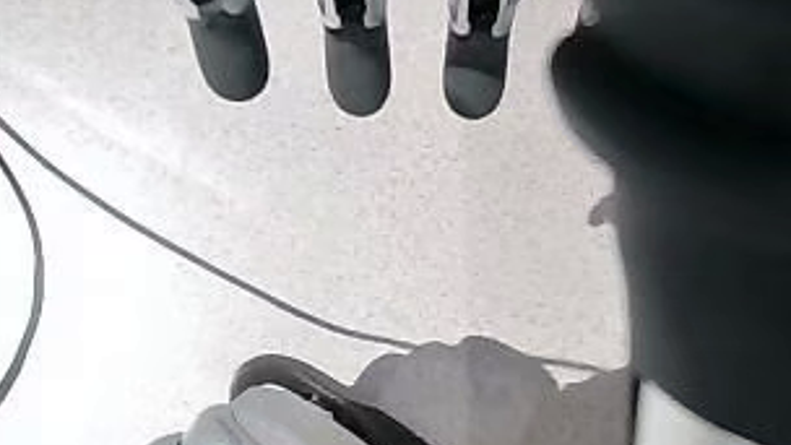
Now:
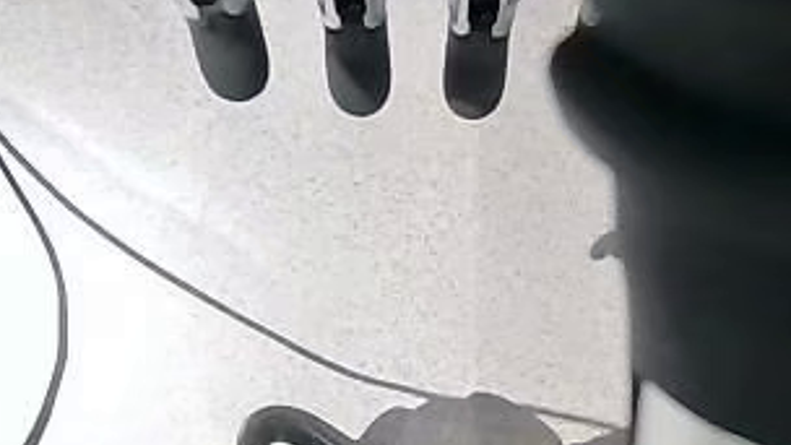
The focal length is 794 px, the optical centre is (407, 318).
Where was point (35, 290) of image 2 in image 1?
[7, 245]
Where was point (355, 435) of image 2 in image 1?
[347, 381]
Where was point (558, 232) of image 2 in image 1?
[546, 170]
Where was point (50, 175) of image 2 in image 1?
[23, 131]
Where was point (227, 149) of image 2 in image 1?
[204, 96]
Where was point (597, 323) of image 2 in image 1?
[586, 261]
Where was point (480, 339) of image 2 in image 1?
[469, 281]
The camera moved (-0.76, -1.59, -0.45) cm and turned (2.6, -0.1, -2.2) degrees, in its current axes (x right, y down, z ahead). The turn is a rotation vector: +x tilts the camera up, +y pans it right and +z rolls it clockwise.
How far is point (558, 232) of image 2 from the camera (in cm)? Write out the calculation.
Same point in image 1: (546, 170)
Lens distortion: small
With the camera's turn undone = (546, 170) rotated by (-2.6, 0.1, 2.2) degrees = (551, 212)
Shift in y = 212 − 232 = -20 px
Pixels from centre = 212 − 318 = -106 px
Depth = (focal length × move down − pixels from centre × move ahead) ÷ shift = (794 × (-1.59) − (-106) × (-0.45)) ÷ (-20) = (-1262.46 − 47.7) ÷ (-20) = -1310.16 ÷ (-20) = 65.5 cm
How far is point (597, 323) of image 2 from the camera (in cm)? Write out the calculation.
Same point in image 1: (586, 261)
Lens distortion: small
With the camera's turn undone = (586, 261) rotated by (-2.6, 0.1, 2.2) degrees = (588, 304)
Shift in y = 304 − 323 = -19 px
Pixels from centre = 304 − 318 = -14 px
Depth = (focal length × move down − pixels from centre × move ahead) ÷ shift = (794 × (-1.59) − (-14) × (-0.45)) ÷ (-19) = (-1262.46 − 6.3) ÷ (-19) = -1268.76 ÷ (-19) = 66.8 cm
